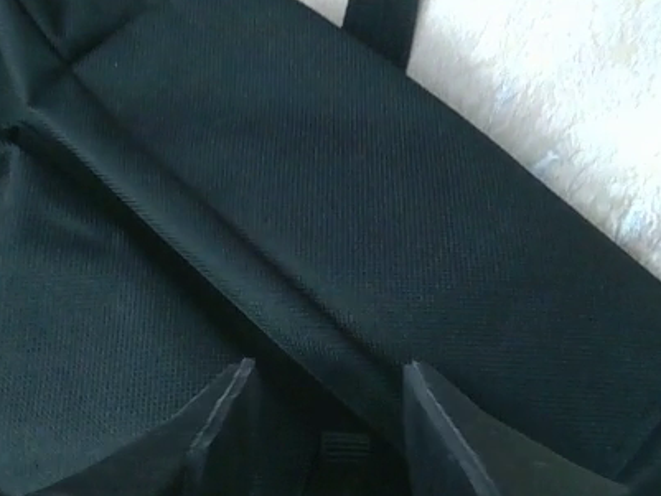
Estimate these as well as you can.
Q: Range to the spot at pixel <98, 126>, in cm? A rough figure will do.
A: 18
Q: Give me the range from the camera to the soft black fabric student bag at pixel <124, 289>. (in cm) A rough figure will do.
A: 17
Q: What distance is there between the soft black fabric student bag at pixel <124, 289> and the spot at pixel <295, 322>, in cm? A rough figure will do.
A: 4
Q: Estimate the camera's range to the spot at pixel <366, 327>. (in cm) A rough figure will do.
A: 16
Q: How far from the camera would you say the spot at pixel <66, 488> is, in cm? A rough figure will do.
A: 8
